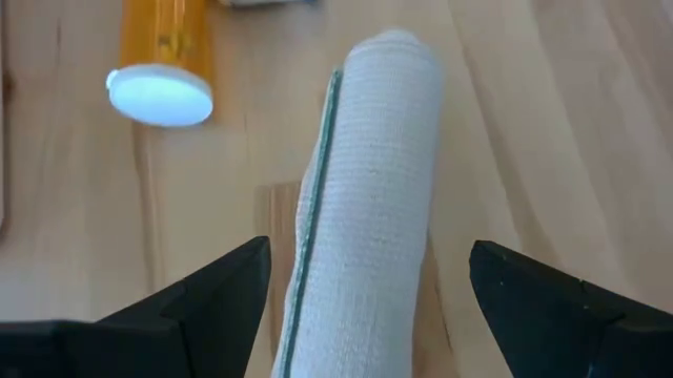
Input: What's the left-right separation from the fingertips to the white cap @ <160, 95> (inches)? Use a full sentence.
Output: The left/right gap between the gripper fingers and the white cap @ <160, 95> measures 3.9in left.
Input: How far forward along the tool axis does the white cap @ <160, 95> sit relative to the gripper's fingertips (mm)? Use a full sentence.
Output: The white cap @ <160, 95> lies ahead of the gripper tips, along the gripper axis, by 75mm.
